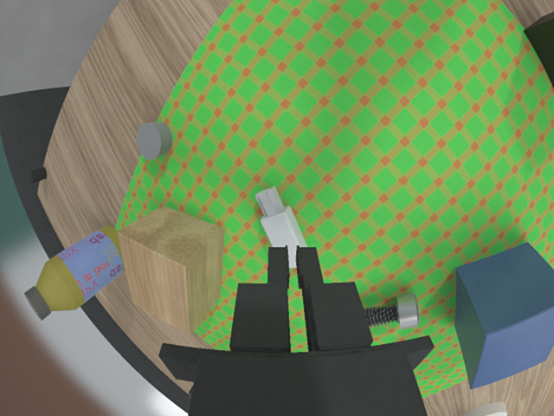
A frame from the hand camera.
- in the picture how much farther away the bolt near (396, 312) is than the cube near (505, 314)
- 6.2cm
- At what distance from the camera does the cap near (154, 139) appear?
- 15.4cm
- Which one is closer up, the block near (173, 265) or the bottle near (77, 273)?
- The block
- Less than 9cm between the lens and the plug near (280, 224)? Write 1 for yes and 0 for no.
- 0
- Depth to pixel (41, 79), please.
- 32.1cm
